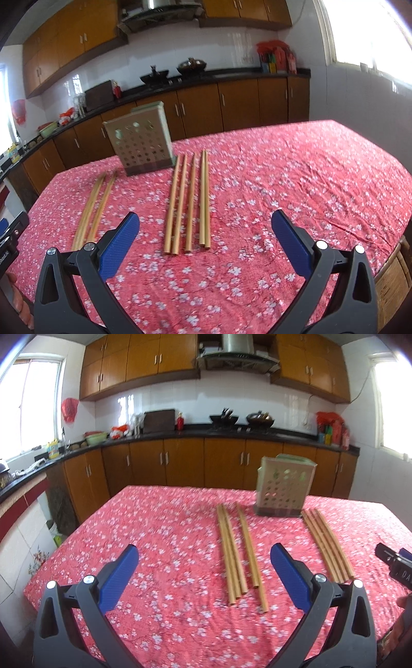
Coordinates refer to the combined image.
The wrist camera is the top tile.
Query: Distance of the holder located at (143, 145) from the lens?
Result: 0.324 meters, roughly.
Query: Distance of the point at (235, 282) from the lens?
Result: 0.139 meters, roughly.
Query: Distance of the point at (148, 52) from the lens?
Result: 1.442 meters, roughly.
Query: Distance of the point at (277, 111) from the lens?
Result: 1.538 meters, roughly.
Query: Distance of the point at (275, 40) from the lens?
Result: 1.472 meters, roughly.
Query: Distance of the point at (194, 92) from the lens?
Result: 1.317 meters, roughly.
